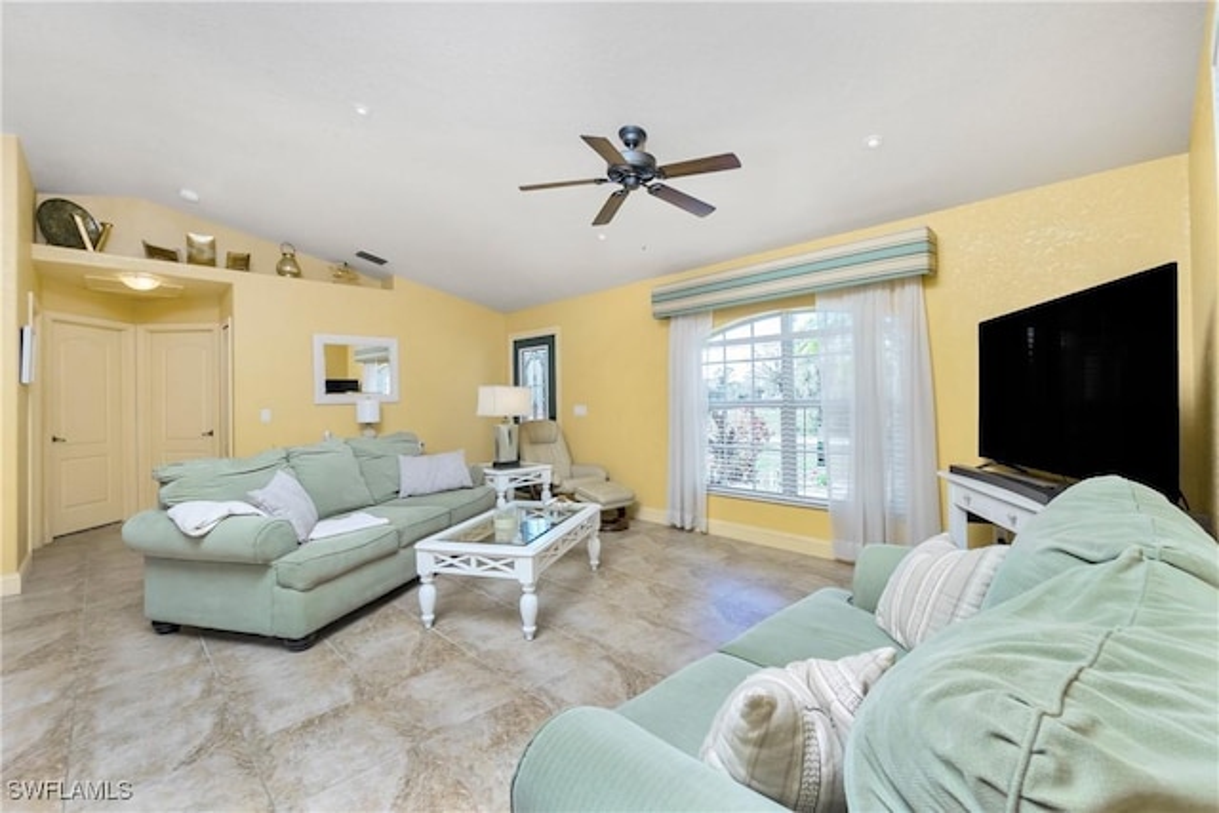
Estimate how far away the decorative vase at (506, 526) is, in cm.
273.2
